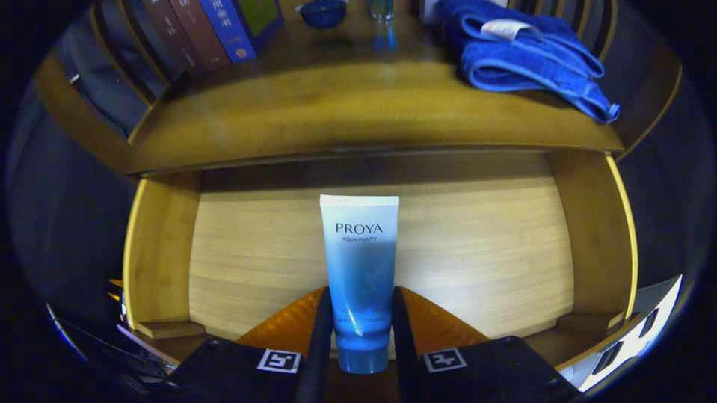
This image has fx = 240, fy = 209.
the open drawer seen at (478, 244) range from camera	24.5 centimeters.
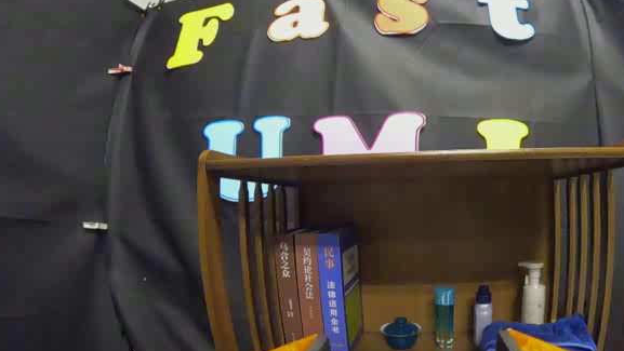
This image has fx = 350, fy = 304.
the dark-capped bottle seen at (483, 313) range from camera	52.5 centimeters.
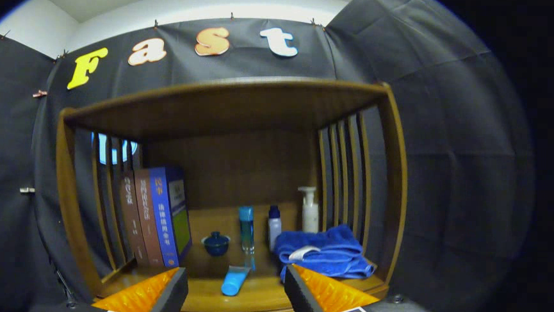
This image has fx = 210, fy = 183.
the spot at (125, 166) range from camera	42.8 centimeters.
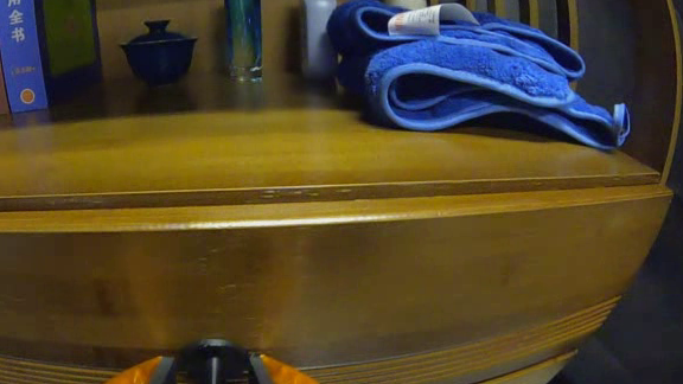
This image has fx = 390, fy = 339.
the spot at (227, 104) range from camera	23.9 centimeters.
